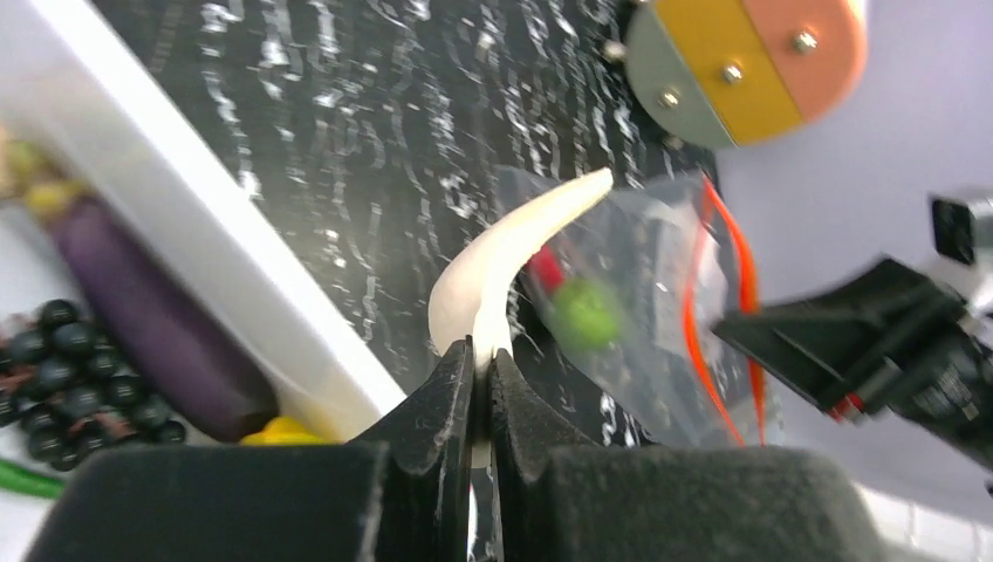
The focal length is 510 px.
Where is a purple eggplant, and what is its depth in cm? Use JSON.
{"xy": [152, 322], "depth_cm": 27.8}
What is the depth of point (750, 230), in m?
0.825
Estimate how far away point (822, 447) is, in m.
0.807
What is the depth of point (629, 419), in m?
0.602
